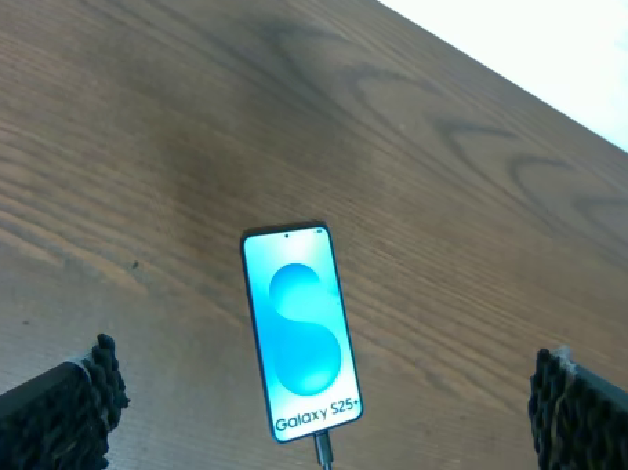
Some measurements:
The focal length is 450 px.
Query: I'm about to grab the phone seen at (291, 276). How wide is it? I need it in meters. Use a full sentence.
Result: Edge to edge, the phone seen at (291, 276) spans 0.074 meters.
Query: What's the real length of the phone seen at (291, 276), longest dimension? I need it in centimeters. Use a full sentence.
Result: Measured along its longest side, the phone seen at (291, 276) is about 15.8 centimeters.
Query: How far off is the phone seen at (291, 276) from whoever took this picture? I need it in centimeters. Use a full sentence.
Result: The camera is separated from the phone seen at (291, 276) by 35.4 centimeters.
